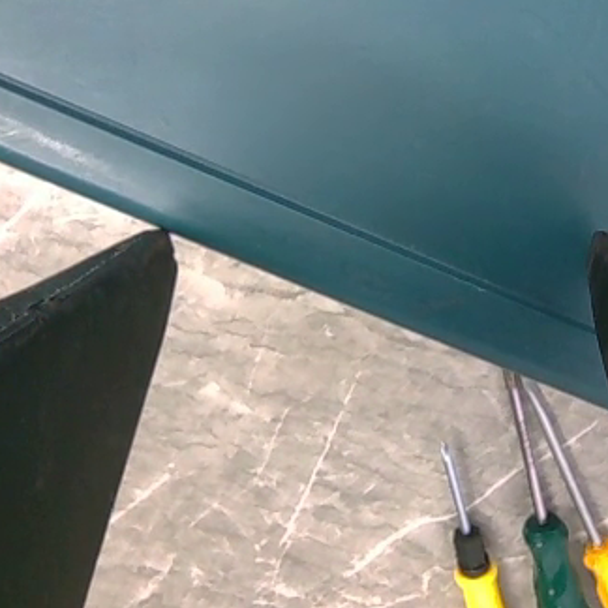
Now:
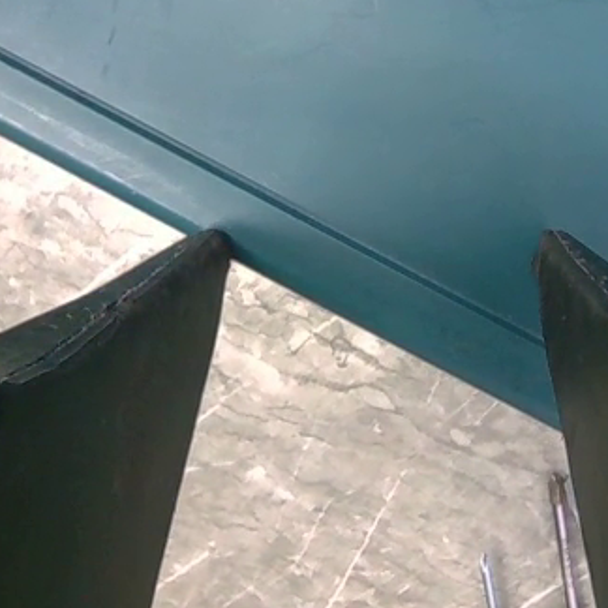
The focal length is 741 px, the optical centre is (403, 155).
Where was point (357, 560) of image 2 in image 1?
[320, 465]
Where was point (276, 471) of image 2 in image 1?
[230, 386]
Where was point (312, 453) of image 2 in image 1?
[265, 363]
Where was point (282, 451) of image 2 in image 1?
[234, 365]
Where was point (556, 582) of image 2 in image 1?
[518, 465]
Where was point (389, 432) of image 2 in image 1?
[341, 335]
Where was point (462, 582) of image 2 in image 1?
[426, 476]
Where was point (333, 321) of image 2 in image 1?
hidden
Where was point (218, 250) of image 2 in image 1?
on the gripper
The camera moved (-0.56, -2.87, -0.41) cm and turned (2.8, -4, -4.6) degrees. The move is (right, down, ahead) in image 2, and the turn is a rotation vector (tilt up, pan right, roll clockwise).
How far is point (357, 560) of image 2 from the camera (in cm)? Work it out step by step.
Same point in image 1: (320, 465)
Lens distortion: small
With the camera's turn undone = (320, 465) rotated by (-2.8, 4, 4.6) degrees = (344, 500)
Parallax in y = 500 - 560 = -60 px
Pixels from centre = 500 - 155 = 345 px
Depth = (focal length * move down - pixels from centre * move ahead) / parallax = (741 * (-2.87) - 345 * (-0.41)) / (-60) = (-2126.67 - (-141.45)) / (-60) = -1985.22 / (-60) = 33.1 cm
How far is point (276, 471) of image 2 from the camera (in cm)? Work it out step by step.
Same point in image 1: (230, 386)
Lens distortion: small
With the camera's turn undone = (230, 386) rotated by (-2.8, 4, 4.6) degrees = (262, 410)
Parallax in y = 410 - 471 = -61 px
Pixels from centre = 410 - 155 = 255 px
Depth = (focal length * move down - pixels from centre * move ahead) / parallax = (741 * (-2.87) - 255 * (-0.41)) / (-61) = (-2126.67 - (-104.55)) / (-61) = -2022.12 / (-61) = 33.1 cm
